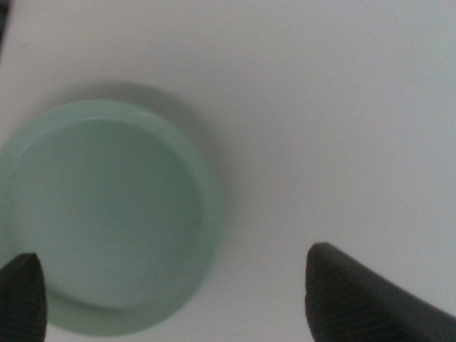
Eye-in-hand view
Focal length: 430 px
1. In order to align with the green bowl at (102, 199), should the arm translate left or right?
I'd say left.
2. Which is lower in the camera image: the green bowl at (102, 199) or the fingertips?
In the camera image, the fingertips appear lower than the green bowl at (102, 199).
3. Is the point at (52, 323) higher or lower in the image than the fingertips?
The point at (52, 323) is lower in the image.
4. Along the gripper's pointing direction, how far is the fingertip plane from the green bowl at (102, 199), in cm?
Around 21.6 centimeters forward.
